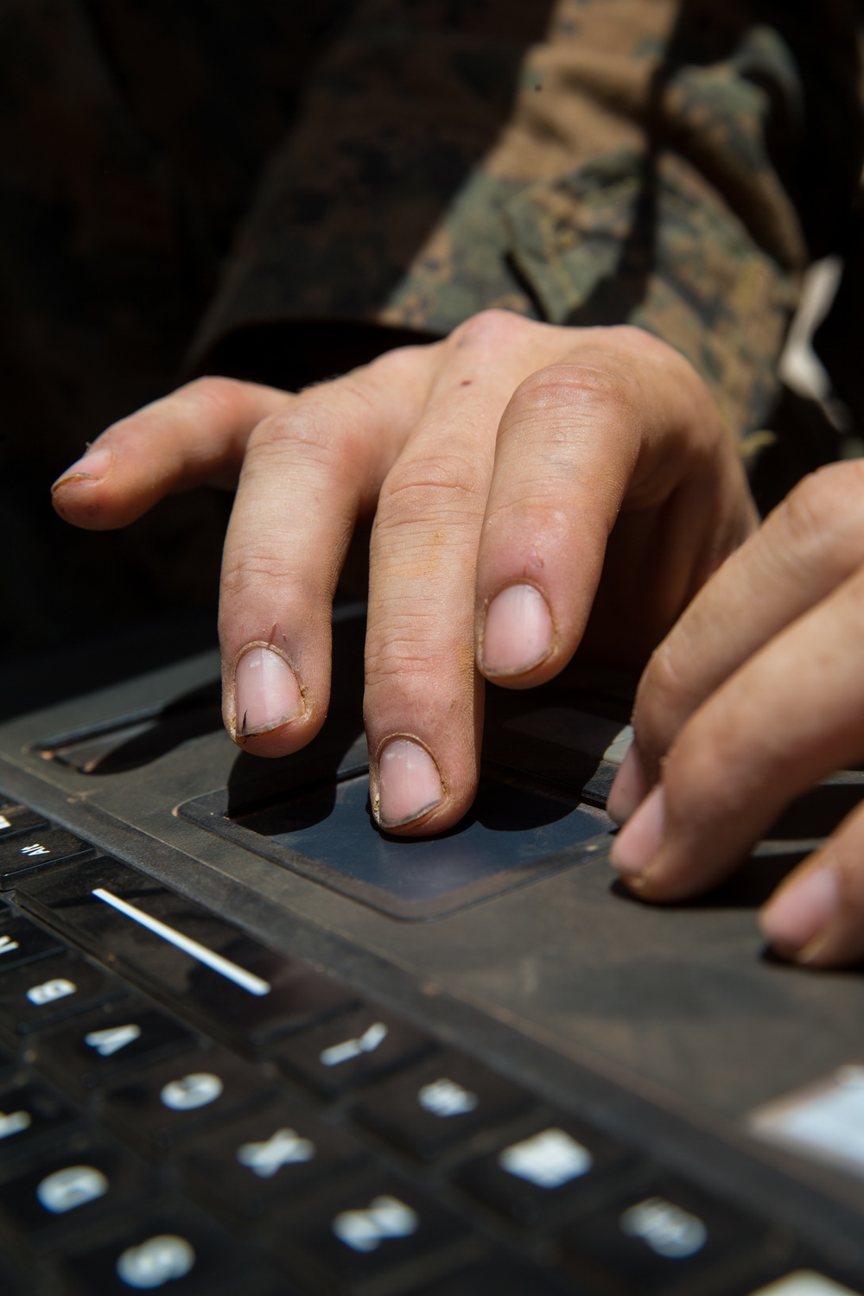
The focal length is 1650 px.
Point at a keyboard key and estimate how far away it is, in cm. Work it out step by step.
Location: (188, 953)
Endpoints: (35, 875), (320, 1020)
Apparent size = √((320 - 35)² + (1020 - 875)²) = 320 px
Real size ≈ 4.7 cm
Depth = focal length × real size / apparent size = 1650 × 4.7 / 320 = 24.2 cm
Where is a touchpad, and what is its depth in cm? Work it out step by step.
Location: (424, 865)
Endpoints: (179, 810), (606, 845)
Apparent size = √((606 - 179)² + (845 - 810)²) = 428 px
Real size ≈ 7.1 cm
Depth = focal length × real size / apparent size = 1650 × 7.1 / 428 = 27.4 cm
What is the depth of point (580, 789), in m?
0.29
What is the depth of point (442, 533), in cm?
32.0
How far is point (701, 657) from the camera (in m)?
0.27
